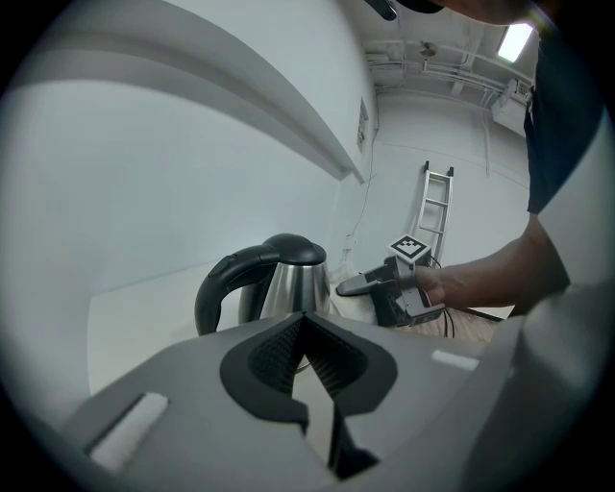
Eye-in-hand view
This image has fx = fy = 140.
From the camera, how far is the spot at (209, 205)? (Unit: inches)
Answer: 17.1 inches.
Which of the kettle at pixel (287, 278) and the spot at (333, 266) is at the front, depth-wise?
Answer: The kettle at pixel (287, 278).
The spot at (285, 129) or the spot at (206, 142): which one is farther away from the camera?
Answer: The spot at (285, 129).
